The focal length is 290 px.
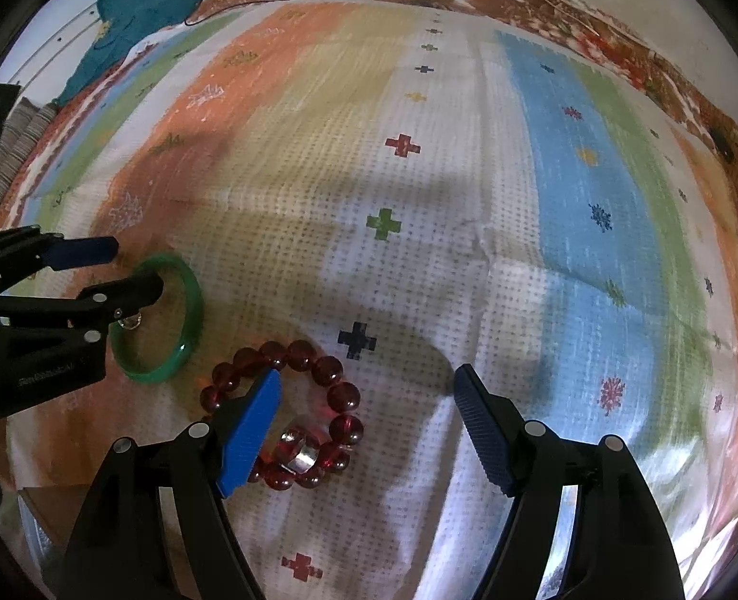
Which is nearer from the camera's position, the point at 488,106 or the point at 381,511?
the point at 381,511

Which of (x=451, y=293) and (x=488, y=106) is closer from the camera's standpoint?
(x=451, y=293)

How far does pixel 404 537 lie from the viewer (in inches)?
3.77

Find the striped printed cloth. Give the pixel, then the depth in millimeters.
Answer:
(445, 225), 139 millimeters

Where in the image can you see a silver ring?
[301, 452]

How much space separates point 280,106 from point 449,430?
0.754 ft

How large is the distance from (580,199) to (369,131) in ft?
0.48

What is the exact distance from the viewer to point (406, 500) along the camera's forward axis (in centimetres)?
10.2

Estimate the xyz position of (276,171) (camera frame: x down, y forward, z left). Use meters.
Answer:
(-0.075, 0.153, 0.054)

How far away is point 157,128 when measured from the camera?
18.0 centimetres

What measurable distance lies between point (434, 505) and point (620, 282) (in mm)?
165

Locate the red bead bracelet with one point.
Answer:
[344, 397]

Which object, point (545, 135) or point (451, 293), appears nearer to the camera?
point (451, 293)

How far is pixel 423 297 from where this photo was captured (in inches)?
5.08

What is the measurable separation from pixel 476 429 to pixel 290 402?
0.248 feet

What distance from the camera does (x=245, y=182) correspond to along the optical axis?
0.15 meters

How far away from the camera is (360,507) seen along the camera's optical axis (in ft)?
0.33

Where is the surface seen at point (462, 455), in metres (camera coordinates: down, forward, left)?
(0.066, 0.108, -0.040)

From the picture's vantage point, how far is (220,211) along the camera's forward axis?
147 millimetres

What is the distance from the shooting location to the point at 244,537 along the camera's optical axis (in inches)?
3.83
